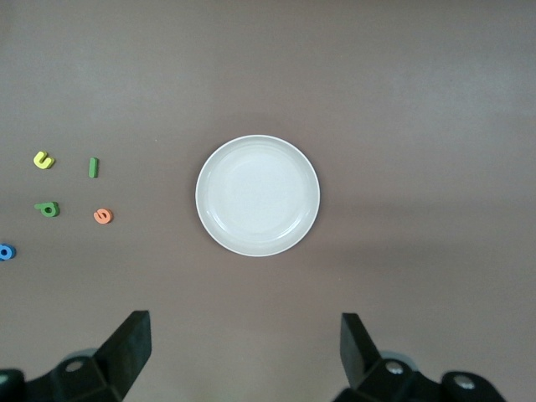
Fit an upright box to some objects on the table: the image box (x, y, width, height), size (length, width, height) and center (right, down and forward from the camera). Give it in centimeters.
white plate: [195, 135, 125, 121]; [19.3, 19.2, 1.8]; [-1.7, -0.7, 53.3] cm

